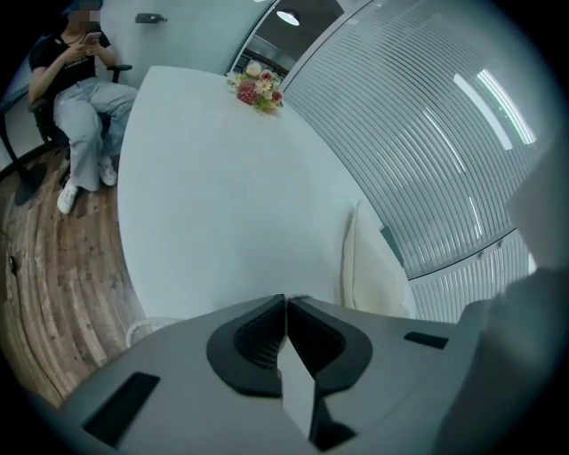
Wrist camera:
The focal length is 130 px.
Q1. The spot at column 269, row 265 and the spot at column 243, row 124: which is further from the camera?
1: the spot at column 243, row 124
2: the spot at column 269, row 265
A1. 1

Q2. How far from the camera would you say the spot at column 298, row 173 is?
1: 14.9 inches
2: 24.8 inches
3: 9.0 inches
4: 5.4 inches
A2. 3

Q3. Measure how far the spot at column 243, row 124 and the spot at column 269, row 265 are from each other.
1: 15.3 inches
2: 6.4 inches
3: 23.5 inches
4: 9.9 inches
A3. 4

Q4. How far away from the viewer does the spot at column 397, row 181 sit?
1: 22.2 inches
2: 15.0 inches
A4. 2

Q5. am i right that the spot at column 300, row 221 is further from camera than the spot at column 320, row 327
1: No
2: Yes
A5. 2

